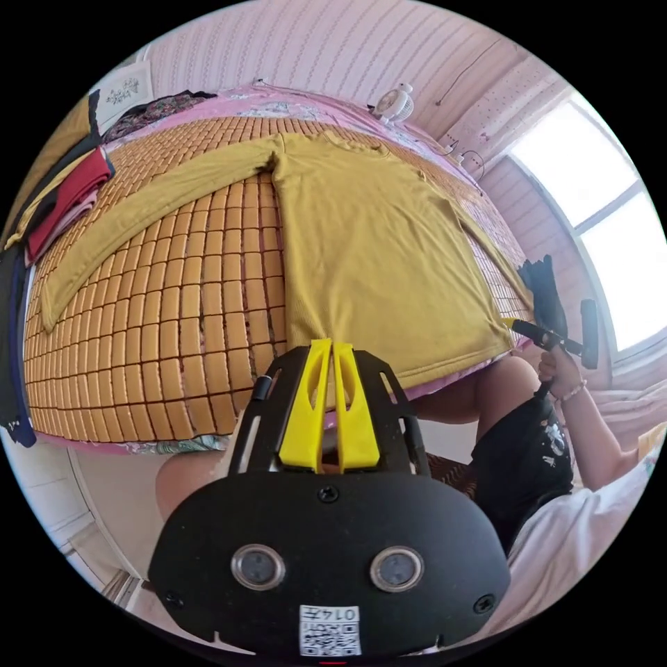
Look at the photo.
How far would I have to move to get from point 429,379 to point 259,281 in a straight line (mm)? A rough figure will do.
266

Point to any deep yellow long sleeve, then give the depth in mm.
367,243, 294 mm

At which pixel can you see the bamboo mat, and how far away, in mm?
174,306, 179 mm

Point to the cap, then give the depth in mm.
Cap not found.

